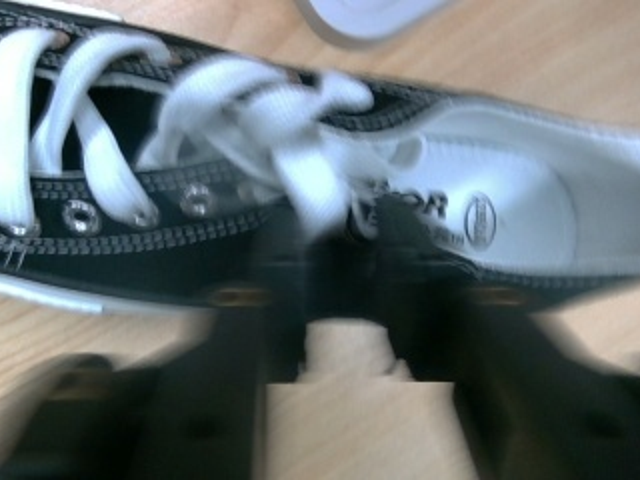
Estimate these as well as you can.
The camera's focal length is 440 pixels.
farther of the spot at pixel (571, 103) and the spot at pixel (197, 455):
The spot at pixel (571, 103)
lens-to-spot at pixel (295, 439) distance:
17cm
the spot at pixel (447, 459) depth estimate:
18cm
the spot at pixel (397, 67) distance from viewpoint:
17cm
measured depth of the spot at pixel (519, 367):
6cm
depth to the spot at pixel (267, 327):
7cm
